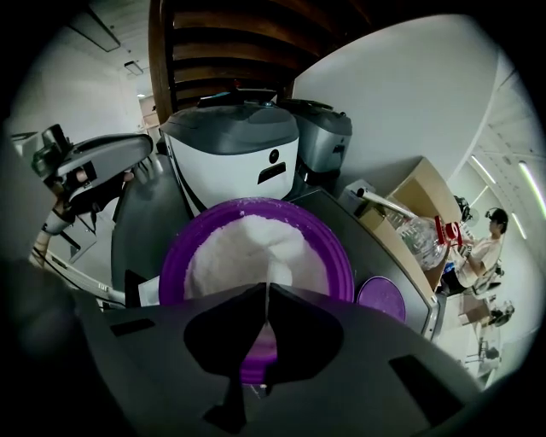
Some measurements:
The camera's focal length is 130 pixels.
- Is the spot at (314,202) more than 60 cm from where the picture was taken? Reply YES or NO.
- NO
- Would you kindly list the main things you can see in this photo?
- I can see a purple tub of white powder, two white and dark grey appliances, a cardboard box, a robotic arm and a person in the background.
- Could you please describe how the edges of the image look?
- Dark, with black corners
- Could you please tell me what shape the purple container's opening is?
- The purple container's opening is round.
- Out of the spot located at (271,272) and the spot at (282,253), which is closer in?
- Closer: the spot located at (271,272)
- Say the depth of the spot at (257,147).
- Approximately 36 cm.
